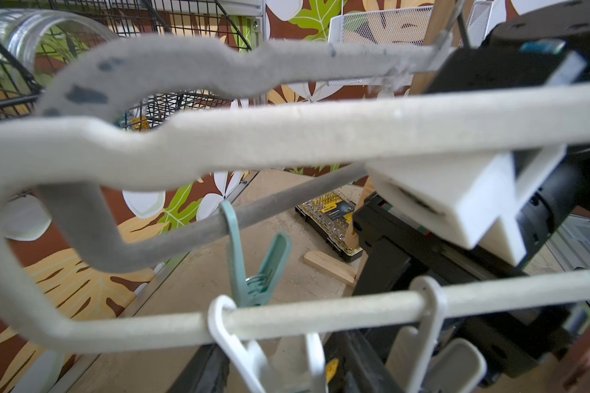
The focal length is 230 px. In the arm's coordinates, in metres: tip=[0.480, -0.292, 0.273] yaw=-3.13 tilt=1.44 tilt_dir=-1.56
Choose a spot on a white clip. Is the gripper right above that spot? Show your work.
White clip: at (260, 376)
Where the gripper would land: (286, 331)
Gap right in the picture ≈ -0.009 m
Gap up in the picture ≈ -0.017 m
Picture right, in the arm's axes = (cos(yaw), sin(yaw)) = (cos(-3.13), sin(-3.13)) = (-1.000, -0.012)
Picture up, in the arm's axes = (-sin(yaw), cos(yaw)) = (0.012, -1.000)
Move = gap right × picture right + gap up × picture up = -0.009 × (-1.000, -0.012) + (-0.017) × (0.012, -1.000) = (0.009, 0.017) m
Goal = tip + move = (0.480, -0.292) + (0.009, 0.017) = (0.489, -0.275) m
Distance to move = √(0.009² + 0.017²) = 0.019 m
Lined up (within 0.02 m)? 0.019 < 0.02, so yes
